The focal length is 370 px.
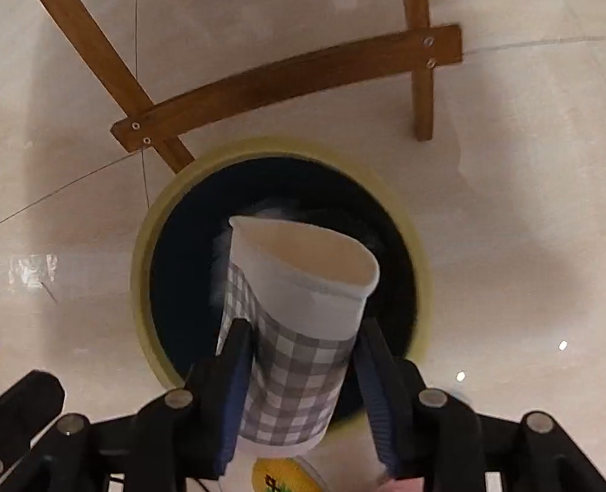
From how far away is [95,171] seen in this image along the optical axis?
0.53 meters

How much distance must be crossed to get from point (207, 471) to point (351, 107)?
0.45 meters

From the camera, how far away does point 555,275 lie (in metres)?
0.38

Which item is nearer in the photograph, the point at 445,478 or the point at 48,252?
the point at 445,478

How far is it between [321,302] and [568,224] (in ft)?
1.39

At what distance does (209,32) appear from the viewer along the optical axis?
0.50 metres

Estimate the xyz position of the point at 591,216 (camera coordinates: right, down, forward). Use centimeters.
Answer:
(36.9, -3.4, 36.2)

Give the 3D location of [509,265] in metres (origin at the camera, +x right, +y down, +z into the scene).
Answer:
(0.248, 0.025, 0.392)

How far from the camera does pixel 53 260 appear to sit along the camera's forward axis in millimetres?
550

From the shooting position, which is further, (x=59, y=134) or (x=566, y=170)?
(x=59, y=134)

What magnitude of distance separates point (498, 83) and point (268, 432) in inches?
18.55

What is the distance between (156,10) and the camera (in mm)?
529

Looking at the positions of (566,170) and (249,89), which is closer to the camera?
(249,89)

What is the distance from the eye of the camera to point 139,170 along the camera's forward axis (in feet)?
1.65

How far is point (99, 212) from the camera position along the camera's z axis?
0.52 metres

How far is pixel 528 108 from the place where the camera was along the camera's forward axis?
383 mm

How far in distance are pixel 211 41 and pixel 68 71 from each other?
0.32 meters
